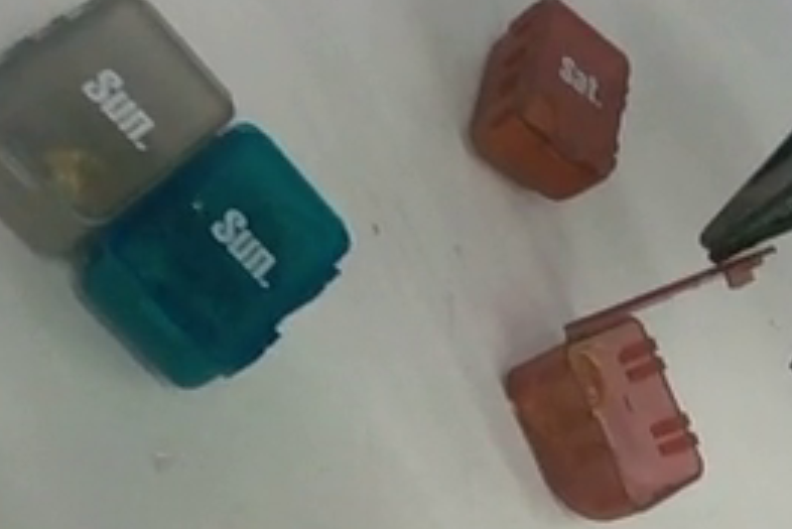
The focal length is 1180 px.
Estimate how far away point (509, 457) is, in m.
0.247
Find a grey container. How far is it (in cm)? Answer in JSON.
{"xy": [89, 113], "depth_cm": 17.9}
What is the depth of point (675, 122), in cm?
32.1
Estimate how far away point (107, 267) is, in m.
0.177
